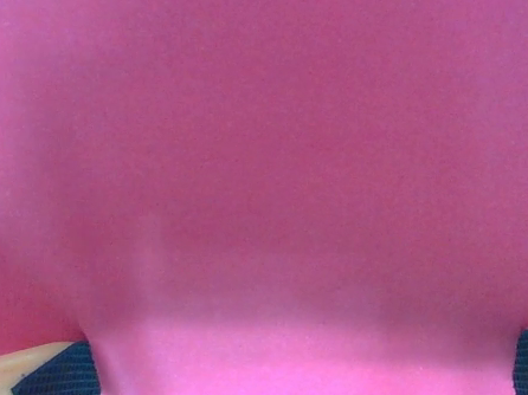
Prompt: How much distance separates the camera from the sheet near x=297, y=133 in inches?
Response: 3.0 inches.

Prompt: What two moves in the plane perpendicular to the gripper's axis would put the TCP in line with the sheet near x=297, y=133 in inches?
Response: 0.0 inches left; 1.8 inches up.

